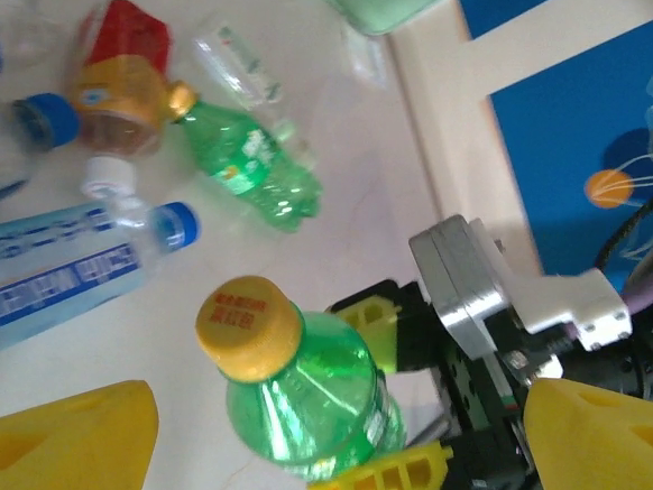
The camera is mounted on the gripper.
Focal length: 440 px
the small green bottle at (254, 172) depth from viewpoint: 357mm
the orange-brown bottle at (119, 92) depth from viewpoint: 273mm
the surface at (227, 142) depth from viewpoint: 347mm
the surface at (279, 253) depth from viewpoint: 431mm
